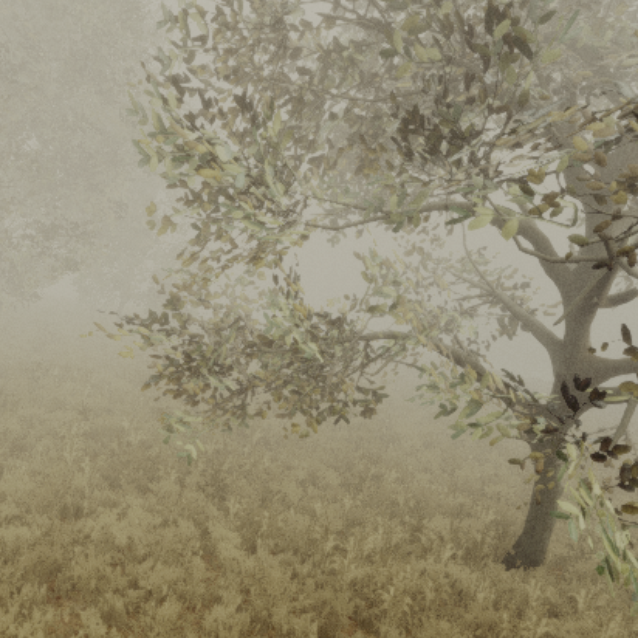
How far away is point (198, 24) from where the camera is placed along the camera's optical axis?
16.8 feet

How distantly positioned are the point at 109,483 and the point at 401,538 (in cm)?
492

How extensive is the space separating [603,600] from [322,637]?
4291 millimetres

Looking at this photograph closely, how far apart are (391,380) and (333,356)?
16389 millimetres

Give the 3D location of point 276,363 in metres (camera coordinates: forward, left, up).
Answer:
(7.14, 0.65, -0.68)

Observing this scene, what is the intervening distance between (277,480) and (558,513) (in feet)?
18.2

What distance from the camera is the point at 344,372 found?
7.94 meters

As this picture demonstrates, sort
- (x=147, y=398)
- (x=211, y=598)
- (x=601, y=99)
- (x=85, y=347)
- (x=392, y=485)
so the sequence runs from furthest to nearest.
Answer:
1. (x=85, y=347)
2. (x=147, y=398)
3. (x=601, y=99)
4. (x=392, y=485)
5. (x=211, y=598)

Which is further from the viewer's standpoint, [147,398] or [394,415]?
[394,415]

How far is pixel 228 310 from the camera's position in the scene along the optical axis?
7877 mm

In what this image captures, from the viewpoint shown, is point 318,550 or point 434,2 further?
point 318,550

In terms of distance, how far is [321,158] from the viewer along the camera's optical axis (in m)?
7.12

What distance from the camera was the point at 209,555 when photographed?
6.53 m

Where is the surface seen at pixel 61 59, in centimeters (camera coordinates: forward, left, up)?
(1400, 722, 709)

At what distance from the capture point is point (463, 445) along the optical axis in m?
14.7

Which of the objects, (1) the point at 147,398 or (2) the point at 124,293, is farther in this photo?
(2) the point at 124,293

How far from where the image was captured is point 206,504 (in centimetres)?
765

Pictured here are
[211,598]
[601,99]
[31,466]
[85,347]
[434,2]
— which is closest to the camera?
[434,2]

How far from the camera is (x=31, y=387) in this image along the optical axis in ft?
35.3

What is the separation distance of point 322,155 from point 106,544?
232 inches

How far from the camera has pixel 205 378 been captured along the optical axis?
23.3ft

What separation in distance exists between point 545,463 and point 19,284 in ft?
57.9

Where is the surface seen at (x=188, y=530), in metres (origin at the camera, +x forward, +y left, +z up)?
(6.21, 1.76, -2.85)
